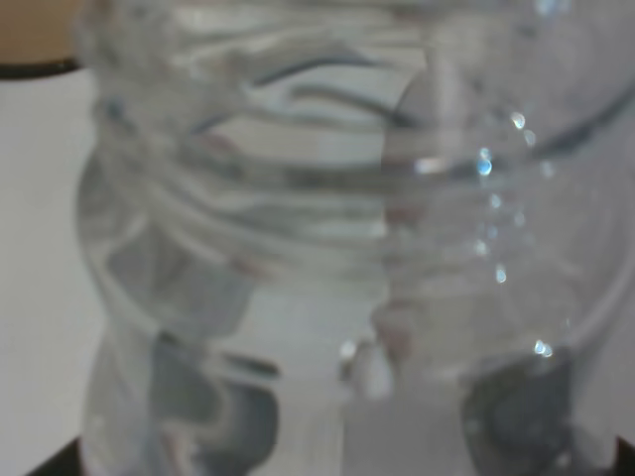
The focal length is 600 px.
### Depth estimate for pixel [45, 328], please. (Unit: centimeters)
23.5

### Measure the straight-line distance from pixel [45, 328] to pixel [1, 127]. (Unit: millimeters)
81

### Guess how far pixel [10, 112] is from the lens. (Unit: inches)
7.6

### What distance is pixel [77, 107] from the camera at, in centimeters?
21.6

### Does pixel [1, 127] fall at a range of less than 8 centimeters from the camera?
No.

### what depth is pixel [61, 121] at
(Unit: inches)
8.4

